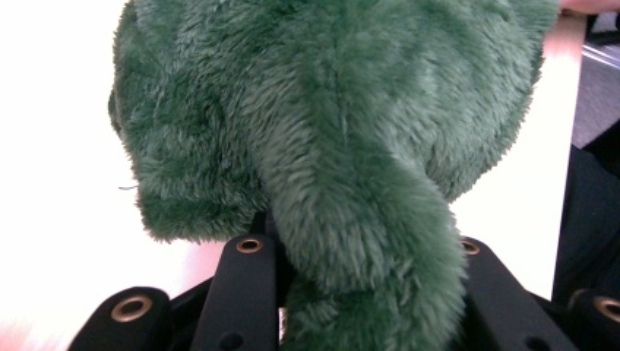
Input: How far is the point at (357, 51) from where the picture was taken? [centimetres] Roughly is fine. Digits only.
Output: 8
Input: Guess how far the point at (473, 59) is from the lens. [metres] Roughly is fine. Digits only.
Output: 0.08
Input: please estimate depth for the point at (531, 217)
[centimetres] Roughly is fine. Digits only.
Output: 25
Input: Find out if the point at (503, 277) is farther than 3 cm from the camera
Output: Yes
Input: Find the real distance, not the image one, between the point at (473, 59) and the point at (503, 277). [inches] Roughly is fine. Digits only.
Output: 2
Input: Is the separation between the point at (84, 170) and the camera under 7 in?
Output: No
